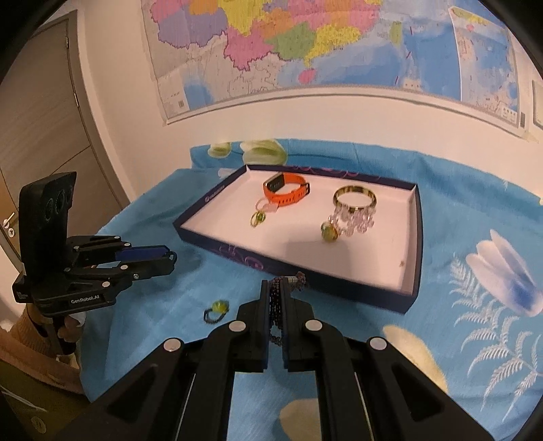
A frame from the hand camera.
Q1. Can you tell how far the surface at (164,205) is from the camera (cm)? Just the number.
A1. 37.8

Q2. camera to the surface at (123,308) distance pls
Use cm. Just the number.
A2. 20.3

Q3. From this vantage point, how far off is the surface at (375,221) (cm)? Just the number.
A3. 23.8

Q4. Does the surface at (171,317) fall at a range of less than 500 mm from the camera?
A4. yes

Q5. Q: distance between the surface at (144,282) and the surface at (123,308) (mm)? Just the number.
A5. 48

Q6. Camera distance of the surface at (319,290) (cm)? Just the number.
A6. 18.3

